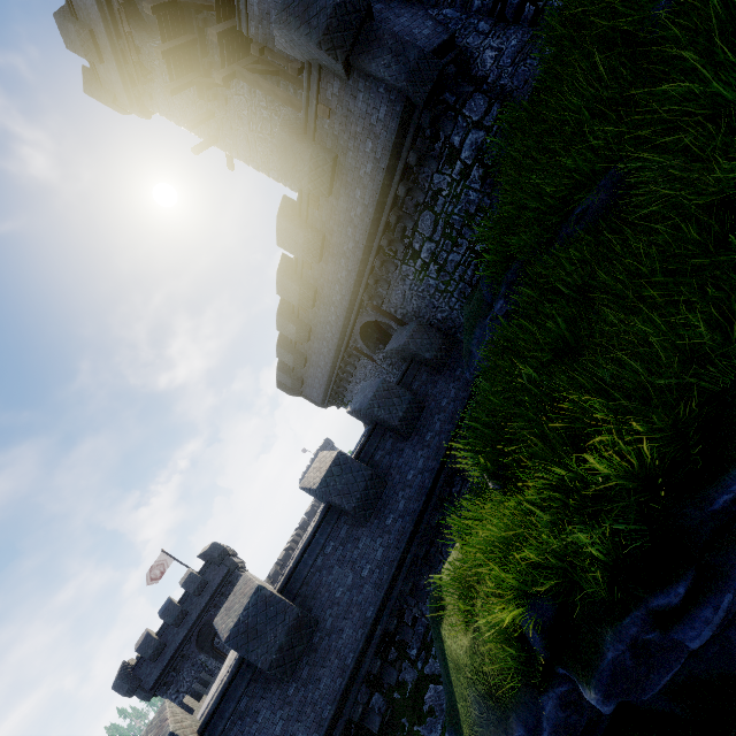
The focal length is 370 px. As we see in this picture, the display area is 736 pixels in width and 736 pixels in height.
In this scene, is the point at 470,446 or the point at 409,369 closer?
the point at 470,446

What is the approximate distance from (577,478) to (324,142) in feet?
34.9

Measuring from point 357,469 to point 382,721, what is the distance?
20.2 ft

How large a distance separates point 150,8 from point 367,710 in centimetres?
2286

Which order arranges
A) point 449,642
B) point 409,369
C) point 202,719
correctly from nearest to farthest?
point 449,642 < point 202,719 < point 409,369

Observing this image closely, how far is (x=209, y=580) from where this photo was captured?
33219mm

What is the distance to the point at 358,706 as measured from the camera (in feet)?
29.6

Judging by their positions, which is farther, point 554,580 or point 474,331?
point 474,331

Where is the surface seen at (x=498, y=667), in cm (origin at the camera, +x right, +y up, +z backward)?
(164, -376, -461)

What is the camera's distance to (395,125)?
9336 mm

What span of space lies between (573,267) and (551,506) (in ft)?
11.2

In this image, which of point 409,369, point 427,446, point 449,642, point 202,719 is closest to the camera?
point 449,642

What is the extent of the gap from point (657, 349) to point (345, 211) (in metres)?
10.1

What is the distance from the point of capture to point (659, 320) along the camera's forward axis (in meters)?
4.04

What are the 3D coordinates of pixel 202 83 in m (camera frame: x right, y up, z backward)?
(-7.20, 12.41, -16.05)

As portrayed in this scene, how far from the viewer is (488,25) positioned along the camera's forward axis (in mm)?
9234

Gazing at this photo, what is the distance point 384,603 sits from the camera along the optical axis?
33.1ft

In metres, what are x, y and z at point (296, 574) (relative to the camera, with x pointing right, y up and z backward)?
(-1.94, -5.57, -9.93)

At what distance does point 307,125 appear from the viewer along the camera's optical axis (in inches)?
416

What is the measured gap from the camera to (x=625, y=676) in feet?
11.9

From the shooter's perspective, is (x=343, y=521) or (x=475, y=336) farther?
(x=343, y=521)

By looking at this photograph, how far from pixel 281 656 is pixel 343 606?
6.02 ft

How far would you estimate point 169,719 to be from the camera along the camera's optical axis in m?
8.05
